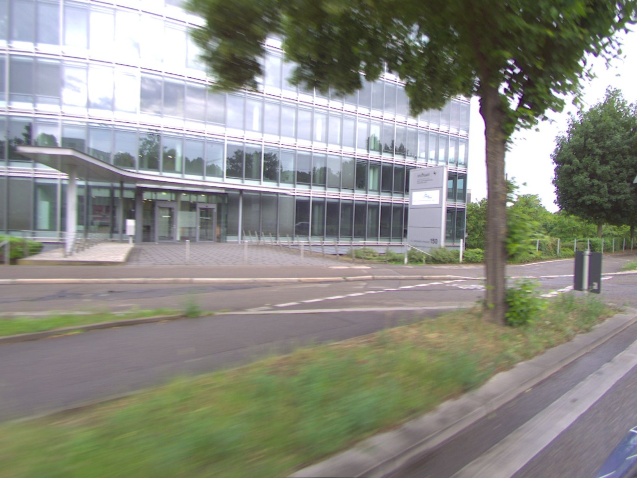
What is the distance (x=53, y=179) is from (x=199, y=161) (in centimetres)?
1052

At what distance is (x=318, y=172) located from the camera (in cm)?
3301

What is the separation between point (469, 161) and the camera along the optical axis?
4105 cm

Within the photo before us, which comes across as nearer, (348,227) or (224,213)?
(224,213)

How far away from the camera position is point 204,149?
90.9ft

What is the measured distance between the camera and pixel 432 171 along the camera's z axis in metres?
20.4

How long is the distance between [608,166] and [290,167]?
23225 mm

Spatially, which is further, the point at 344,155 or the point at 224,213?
the point at 344,155

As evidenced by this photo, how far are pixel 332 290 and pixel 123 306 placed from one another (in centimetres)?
480

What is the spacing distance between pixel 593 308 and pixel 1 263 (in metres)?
18.0

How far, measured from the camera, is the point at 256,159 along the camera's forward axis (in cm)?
2984

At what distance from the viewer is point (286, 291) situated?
33.0 feet

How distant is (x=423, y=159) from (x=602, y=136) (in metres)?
14.4

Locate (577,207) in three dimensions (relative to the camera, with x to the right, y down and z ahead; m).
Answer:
(20.01, -2.32, 30.21)

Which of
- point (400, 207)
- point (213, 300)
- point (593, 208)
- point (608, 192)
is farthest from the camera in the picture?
point (400, 207)

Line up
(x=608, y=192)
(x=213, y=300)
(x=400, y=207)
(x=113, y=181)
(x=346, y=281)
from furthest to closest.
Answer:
(x=400, y=207)
(x=608, y=192)
(x=113, y=181)
(x=346, y=281)
(x=213, y=300)

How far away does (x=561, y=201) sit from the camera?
31.3 metres

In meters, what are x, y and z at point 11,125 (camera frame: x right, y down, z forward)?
(-18.41, -6.54, 23.99)

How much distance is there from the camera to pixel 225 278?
40.5ft

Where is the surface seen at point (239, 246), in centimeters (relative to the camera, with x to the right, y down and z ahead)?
(-480, 42, 2407)

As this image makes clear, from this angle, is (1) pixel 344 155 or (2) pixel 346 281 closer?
(2) pixel 346 281

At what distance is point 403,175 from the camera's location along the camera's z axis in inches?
1455

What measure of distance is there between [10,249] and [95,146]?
1703 cm
